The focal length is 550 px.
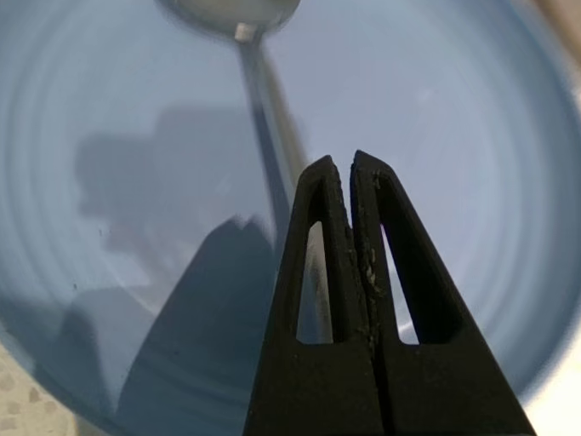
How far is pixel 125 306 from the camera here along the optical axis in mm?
152

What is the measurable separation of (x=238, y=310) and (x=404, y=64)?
109 millimetres

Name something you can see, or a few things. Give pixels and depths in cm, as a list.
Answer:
- blue plate (101, 151): 16.7 cm

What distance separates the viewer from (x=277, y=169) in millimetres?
179

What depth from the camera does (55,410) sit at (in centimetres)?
14.4

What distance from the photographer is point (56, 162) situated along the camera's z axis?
16.1 centimetres

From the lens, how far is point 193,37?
0.617 feet

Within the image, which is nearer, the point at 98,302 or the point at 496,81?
the point at 98,302

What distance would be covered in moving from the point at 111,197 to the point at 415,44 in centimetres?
12.3

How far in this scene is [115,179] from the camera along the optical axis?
0.165 metres

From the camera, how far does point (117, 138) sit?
170 millimetres

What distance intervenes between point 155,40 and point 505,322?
0.145 m

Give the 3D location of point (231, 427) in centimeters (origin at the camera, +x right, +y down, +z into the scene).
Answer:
(-1.5, 5.3, 14.0)

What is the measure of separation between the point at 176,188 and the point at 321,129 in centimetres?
5.3

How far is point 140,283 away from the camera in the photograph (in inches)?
6.13

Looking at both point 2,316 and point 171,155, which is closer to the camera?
point 2,316

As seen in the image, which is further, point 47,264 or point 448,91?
point 448,91

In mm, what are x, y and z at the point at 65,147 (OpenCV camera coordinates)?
(-67, -21, 164)
